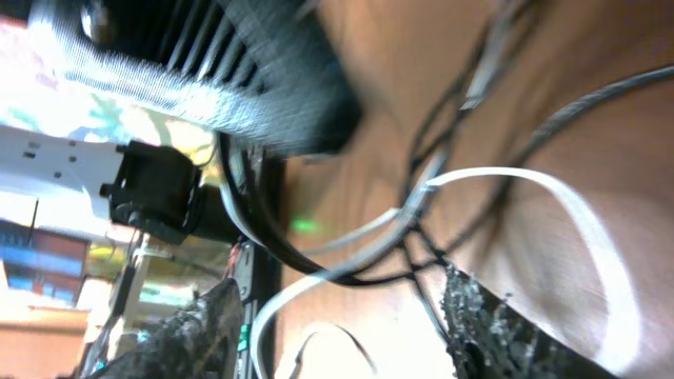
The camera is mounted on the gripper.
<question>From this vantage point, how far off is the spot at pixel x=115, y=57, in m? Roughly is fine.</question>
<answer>0.09 metres.</answer>
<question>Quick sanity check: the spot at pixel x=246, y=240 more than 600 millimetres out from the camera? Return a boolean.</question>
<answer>False</answer>
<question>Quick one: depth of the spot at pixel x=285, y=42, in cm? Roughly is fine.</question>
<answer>7 centimetres.</answer>
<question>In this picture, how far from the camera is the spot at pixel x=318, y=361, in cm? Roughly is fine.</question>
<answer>27 centimetres.</answer>
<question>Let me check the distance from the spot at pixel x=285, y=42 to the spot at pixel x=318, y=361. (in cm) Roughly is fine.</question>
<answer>26 centimetres.</answer>
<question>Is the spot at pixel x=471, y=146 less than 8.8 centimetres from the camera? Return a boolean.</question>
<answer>False</answer>
